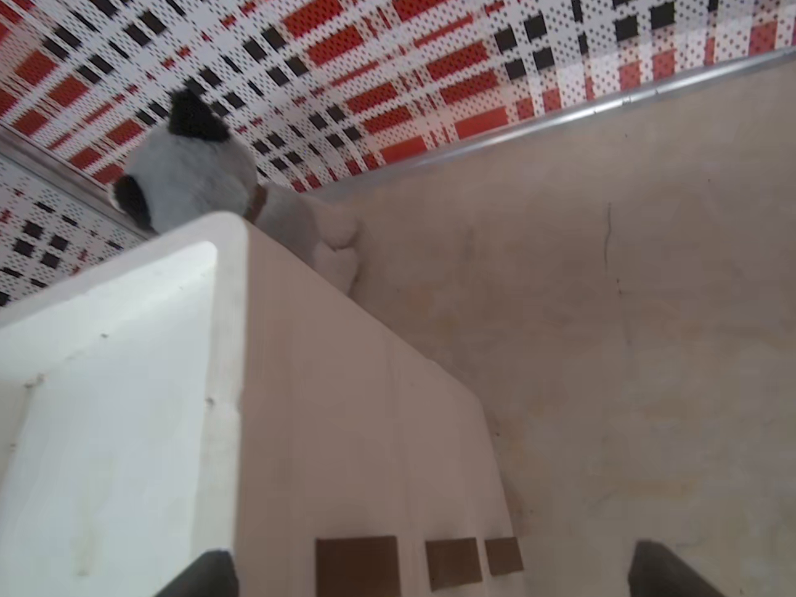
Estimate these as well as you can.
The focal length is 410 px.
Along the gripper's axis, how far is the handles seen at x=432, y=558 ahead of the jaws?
About 74 mm.
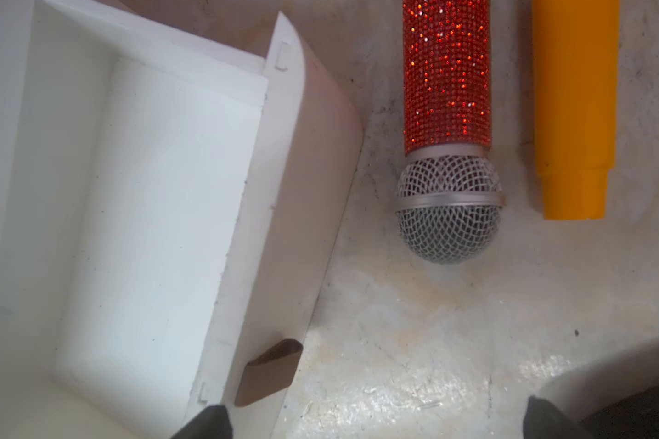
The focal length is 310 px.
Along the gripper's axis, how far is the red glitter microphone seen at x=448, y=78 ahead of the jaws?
About 88 mm.
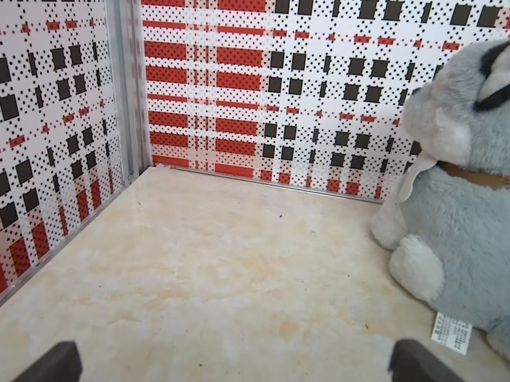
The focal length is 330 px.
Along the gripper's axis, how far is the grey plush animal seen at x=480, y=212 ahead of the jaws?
About 166 mm.
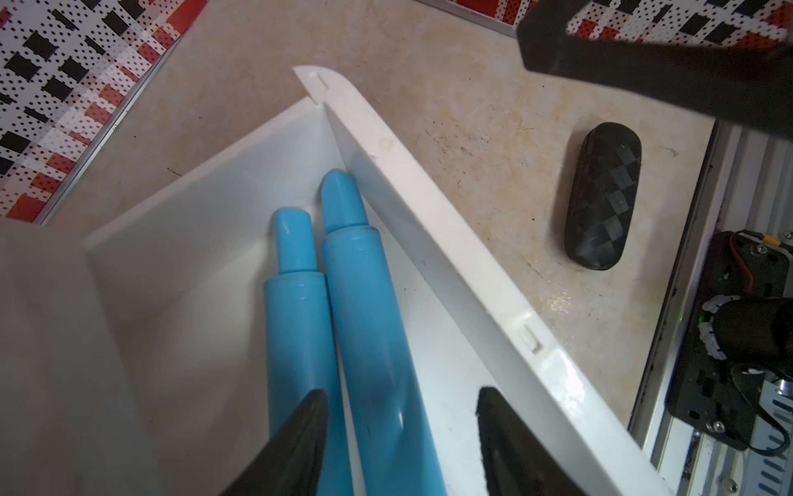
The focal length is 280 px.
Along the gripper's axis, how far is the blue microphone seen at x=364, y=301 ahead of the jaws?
About 41 mm.
